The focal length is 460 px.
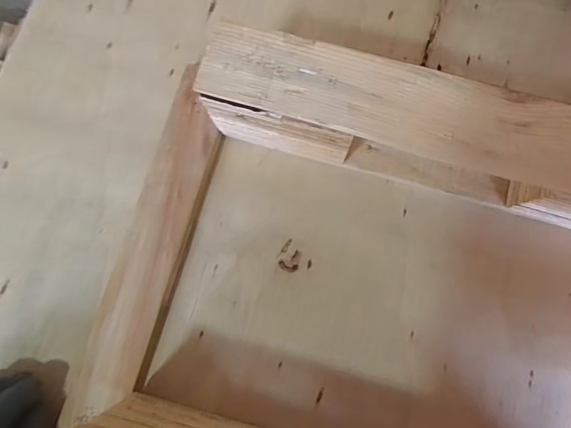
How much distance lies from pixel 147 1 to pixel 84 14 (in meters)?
0.063

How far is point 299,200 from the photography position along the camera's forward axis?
42.2 centimetres

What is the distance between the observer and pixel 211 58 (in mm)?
316

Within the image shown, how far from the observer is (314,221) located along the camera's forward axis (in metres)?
0.417

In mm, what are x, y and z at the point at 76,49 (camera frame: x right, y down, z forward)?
(-200, -159, 443)

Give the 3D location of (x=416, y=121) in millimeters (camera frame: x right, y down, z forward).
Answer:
(90, -64, 305)

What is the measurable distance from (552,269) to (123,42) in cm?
45.5

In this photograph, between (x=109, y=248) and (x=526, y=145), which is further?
(x=109, y=248)

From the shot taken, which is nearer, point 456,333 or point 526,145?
point 526,145

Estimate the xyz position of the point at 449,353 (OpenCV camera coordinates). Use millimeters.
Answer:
(145, 122, 401)

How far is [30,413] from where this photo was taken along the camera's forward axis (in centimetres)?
37.7

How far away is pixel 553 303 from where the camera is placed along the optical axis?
15.71 inches

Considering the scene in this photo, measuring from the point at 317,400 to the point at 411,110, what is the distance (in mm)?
257

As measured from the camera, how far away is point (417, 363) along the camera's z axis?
400 millimetres

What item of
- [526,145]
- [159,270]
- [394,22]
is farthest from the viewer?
[394,22]

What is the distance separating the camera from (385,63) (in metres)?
0.313

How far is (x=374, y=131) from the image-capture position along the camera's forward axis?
309 mm

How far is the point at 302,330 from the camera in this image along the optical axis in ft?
1.332

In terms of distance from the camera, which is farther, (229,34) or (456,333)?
(456,333)

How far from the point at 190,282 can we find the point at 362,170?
18.4 centimetres

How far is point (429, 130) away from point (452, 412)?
250mm

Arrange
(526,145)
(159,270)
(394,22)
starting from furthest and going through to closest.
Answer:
(394,22) → (159,270) → (526,145)

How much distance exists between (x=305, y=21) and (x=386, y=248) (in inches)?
9.16
